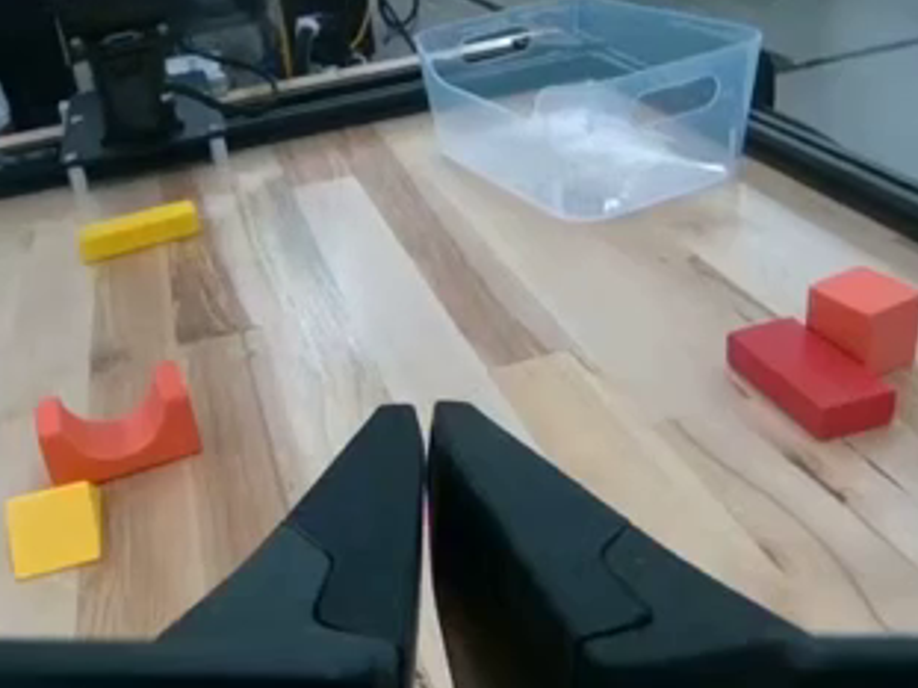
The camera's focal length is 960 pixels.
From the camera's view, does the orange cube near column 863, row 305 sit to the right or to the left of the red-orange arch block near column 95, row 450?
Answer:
right
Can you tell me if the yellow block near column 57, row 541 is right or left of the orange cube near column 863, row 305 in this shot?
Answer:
left
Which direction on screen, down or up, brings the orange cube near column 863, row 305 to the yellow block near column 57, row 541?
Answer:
down
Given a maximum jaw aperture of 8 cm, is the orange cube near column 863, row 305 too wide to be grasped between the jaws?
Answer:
No.
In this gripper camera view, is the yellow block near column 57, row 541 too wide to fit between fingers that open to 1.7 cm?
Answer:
Yes.
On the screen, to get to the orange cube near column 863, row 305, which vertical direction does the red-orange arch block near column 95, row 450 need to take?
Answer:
up
